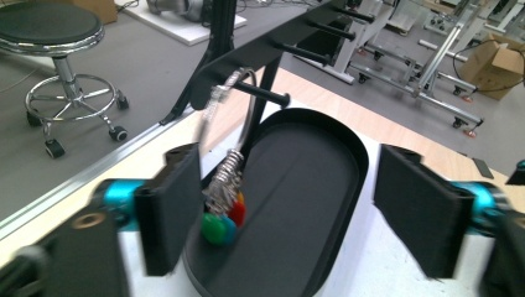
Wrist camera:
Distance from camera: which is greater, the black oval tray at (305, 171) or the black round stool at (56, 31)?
black round stool
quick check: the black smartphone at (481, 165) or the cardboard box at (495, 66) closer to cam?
black smartphone
